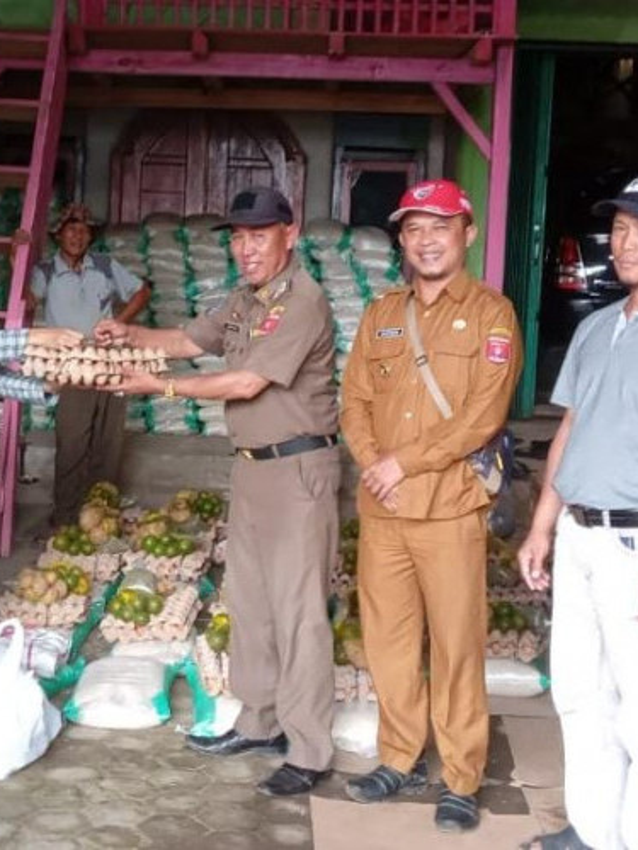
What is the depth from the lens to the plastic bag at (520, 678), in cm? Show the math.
Edges: (484, 677), (548, 680)
Real size parallel to the image plane ≈ 25.2 cm
Apparent size = √((548 - 484)² + (680 - 677)²) = 64 px
Focal length ≈ 1370 px
Distance from the camera = focal length · real size / apparent size = 1370 · 25.2 / 64 = 539.4 cm
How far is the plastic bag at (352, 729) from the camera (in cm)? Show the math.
Edges: (365, 700), (365, 758)
Real size parallel to the image plane ≈ 20.4 cm
Apparent size = 758 - 700 = 58 px
Distance from the camera = focal length · real size / apparent size = 1370 · 20.4 / 58 = 481.9 cm
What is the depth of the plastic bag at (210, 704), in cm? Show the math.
Edges: (194, 662), (194, 736)
Real size parallel to the image plane ≈ 26.9 cm
Apparent size = 736 - 662 = 74 px
Distance from the camera = focal length · real size / apparent size = 1370 · 26.9 / 74 = 498.0 cm
